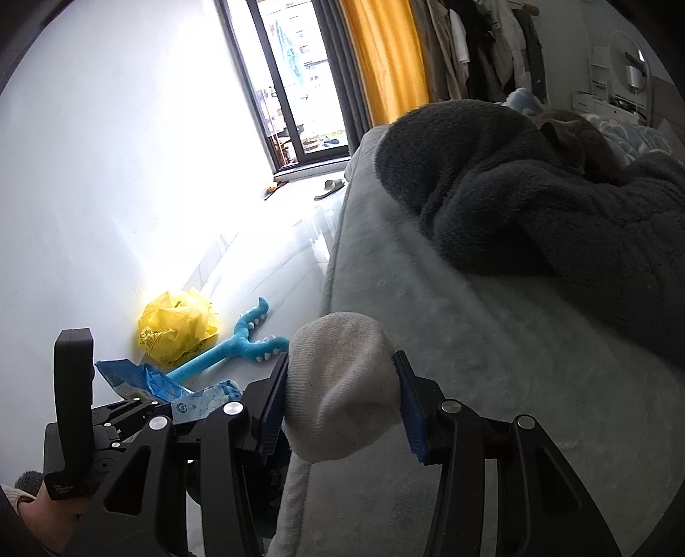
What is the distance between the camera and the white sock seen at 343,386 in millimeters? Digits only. 89
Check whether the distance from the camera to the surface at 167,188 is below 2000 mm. Yes.
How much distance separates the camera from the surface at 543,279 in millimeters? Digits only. 234
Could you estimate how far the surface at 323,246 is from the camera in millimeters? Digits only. 1194
